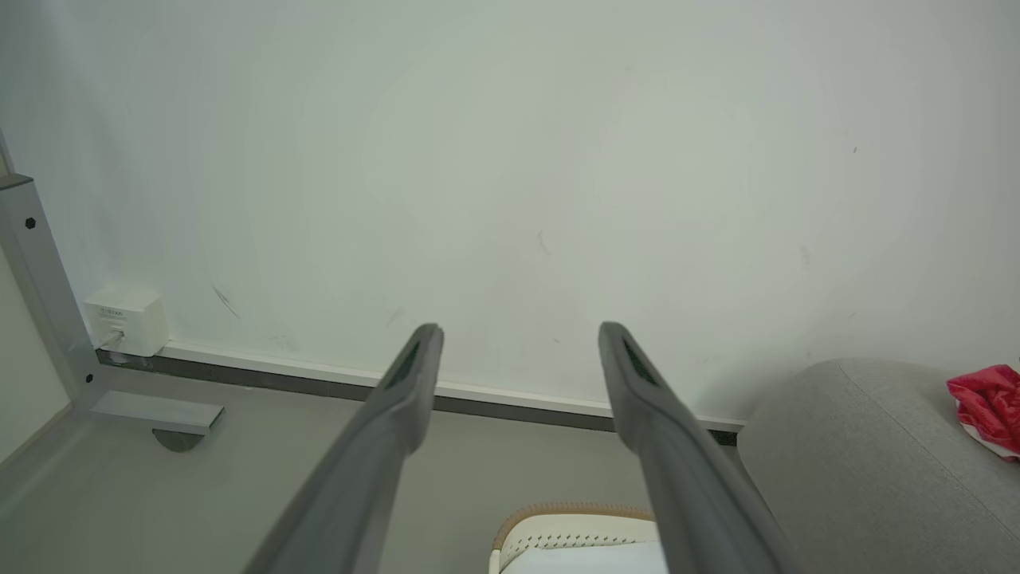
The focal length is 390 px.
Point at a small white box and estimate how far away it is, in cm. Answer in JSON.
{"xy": [122, 309], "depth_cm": 56.0}
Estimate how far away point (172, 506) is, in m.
0.499
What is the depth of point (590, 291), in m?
0.634
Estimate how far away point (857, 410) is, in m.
0.500
